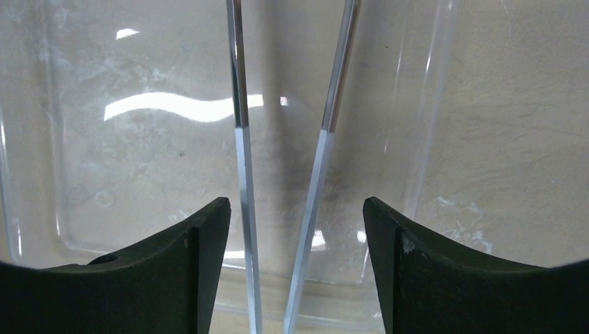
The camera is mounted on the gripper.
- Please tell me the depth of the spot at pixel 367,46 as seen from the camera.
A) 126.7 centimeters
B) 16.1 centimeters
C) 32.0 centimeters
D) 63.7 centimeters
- B)
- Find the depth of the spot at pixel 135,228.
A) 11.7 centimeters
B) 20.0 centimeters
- B)
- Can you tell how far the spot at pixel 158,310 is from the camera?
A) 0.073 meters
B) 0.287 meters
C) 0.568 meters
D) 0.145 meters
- A)
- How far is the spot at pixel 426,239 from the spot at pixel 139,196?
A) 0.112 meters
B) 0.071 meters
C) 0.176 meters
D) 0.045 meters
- C)
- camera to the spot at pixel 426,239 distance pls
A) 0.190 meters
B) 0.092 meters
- B)
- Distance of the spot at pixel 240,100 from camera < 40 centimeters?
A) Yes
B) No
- A)
